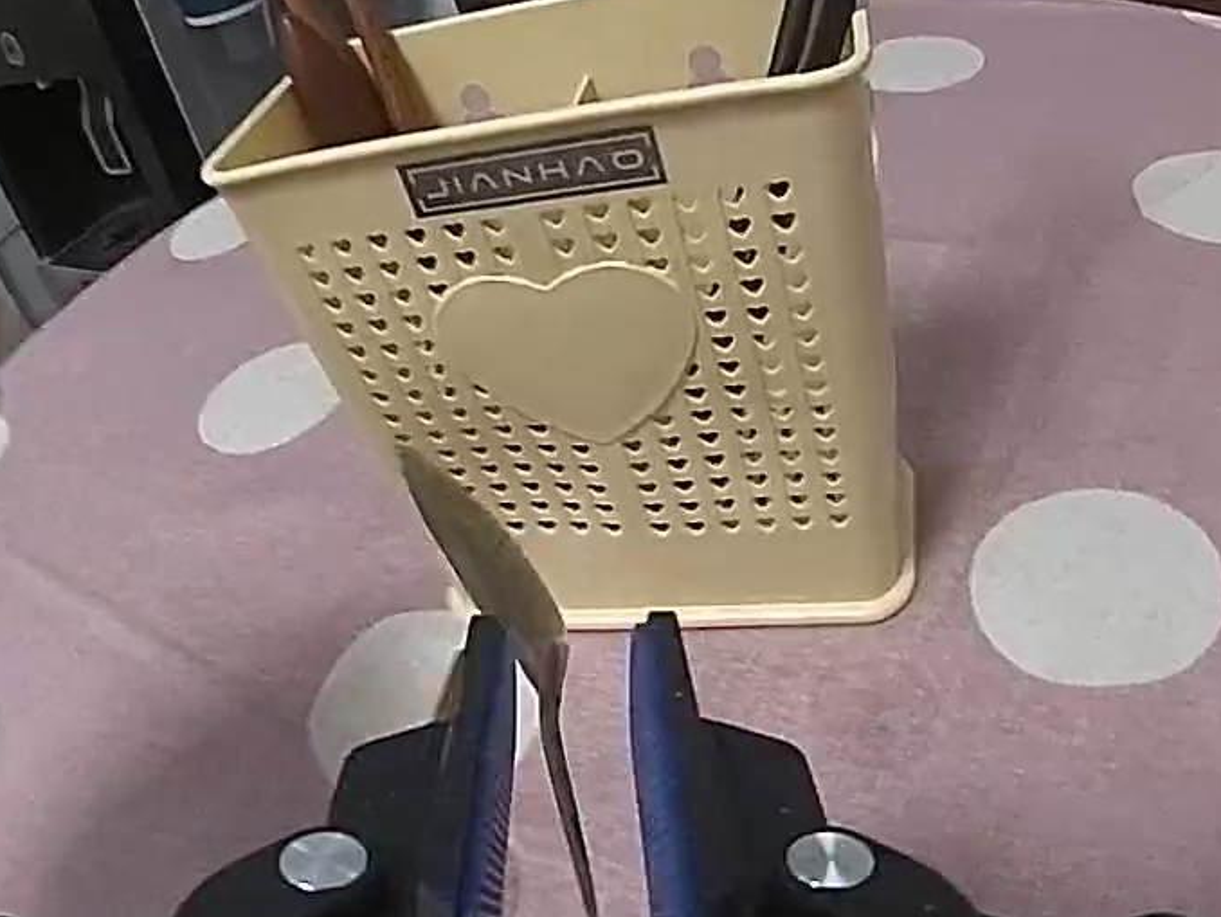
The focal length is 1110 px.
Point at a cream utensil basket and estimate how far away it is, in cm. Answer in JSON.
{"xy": [613, 289], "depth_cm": 22.9}
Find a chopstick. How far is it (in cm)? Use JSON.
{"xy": [343, 101], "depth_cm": 26.9}
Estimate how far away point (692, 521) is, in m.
0.274
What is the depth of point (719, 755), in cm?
9.4
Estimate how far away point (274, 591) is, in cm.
35.5
